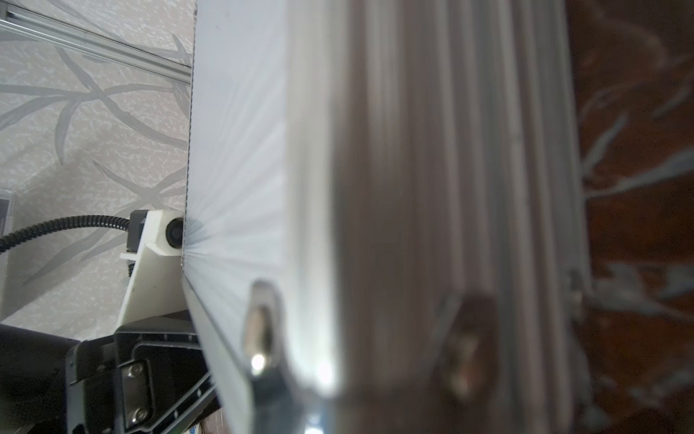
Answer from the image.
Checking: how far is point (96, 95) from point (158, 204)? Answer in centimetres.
24.7
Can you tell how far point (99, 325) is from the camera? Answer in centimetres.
53.2
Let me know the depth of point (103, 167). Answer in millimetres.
539
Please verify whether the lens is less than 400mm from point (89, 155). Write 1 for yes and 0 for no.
0
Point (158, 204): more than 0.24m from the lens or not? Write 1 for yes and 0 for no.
1
